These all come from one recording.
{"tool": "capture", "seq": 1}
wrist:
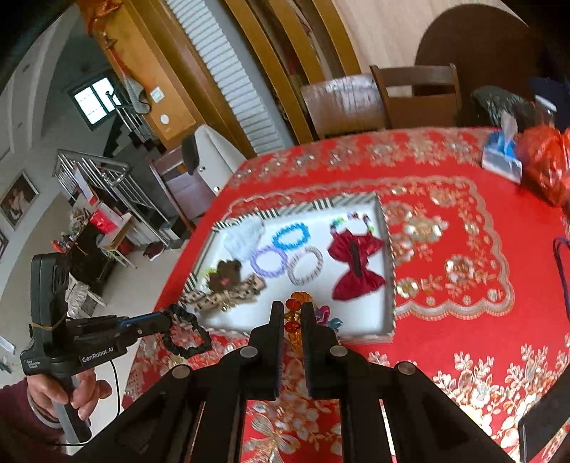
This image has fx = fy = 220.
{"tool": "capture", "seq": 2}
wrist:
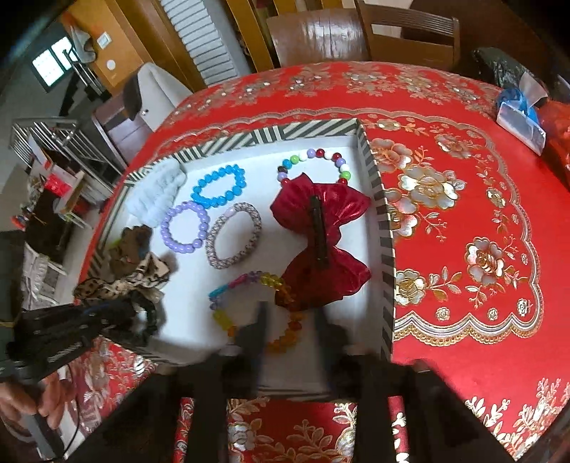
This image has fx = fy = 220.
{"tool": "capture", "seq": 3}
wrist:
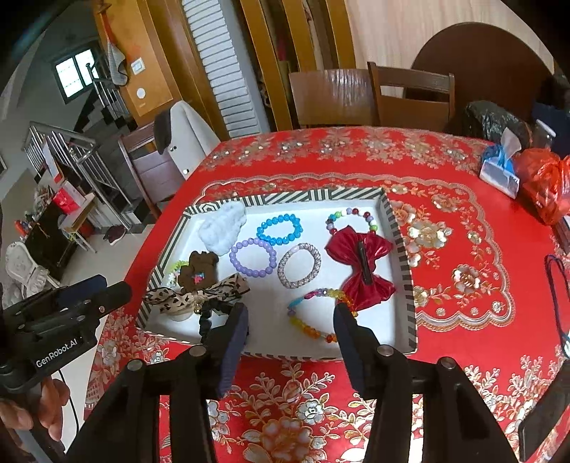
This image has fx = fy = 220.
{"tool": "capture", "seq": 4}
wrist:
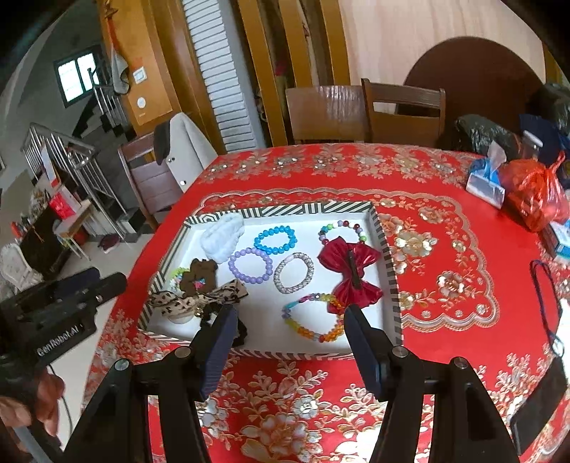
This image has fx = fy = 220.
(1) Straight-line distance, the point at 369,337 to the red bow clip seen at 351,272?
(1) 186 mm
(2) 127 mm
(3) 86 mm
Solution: 1
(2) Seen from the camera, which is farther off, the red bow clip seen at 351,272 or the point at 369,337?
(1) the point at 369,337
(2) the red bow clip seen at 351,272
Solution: 2
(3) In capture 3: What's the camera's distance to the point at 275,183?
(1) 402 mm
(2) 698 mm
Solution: 1
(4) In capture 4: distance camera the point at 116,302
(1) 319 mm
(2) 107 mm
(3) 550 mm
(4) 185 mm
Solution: 1
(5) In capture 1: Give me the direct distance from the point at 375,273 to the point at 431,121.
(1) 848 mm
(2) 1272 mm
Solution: 1
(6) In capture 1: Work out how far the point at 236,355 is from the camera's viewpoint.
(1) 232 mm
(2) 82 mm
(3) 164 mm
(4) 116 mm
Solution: 2
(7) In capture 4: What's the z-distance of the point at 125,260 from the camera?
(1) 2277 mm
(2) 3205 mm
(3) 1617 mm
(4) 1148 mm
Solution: 3
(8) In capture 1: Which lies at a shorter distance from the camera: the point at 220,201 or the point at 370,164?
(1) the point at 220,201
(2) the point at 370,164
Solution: 2
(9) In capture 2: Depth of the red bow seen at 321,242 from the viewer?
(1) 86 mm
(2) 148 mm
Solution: 2
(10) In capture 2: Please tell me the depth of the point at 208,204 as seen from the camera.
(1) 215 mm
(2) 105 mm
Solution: 1
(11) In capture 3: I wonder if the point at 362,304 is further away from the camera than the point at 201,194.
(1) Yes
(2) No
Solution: 2
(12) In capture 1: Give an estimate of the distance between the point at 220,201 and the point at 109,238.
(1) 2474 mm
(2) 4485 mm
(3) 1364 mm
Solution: 1
